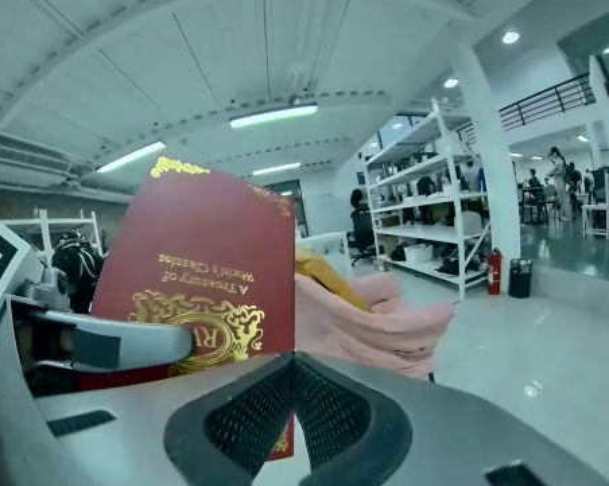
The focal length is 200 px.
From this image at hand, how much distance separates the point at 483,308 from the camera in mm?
1254

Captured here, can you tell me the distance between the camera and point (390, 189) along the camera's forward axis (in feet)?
9.719

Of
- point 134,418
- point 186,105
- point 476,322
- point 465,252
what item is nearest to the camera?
point 134,418

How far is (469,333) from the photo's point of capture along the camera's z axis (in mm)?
1076

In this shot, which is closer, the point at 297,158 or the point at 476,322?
the point at 476,322

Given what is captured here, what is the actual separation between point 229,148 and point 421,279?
3465 mm

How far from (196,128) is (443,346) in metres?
3.301

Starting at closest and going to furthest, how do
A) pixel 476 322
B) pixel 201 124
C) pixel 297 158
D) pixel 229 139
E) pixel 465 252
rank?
pixel 476 322
pixel 465 252
pixel 201 124
pixel 229 139
pixel 297 158

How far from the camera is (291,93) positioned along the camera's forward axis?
213.8 cm

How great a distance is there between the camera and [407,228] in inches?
102.68

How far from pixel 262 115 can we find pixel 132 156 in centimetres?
168.7

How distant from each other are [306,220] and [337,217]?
26.25 inches

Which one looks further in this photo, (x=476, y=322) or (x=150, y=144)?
(x=150, y=144)

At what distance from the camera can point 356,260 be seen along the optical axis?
133.56 inches

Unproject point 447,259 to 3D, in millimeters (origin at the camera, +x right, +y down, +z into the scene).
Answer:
(1375, 140, 1724)

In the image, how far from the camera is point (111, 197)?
2792 mm

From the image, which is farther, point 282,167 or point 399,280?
point 282,167

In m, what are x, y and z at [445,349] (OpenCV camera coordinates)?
(0.878, 0.644, 1.022)

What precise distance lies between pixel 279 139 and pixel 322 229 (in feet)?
6.624

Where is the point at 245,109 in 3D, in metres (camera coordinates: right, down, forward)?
(-0.713, -1.672, 2.244)

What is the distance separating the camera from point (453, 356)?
3.114 feet

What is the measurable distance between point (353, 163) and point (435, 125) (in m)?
2.531

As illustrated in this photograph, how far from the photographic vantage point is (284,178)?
4.321m
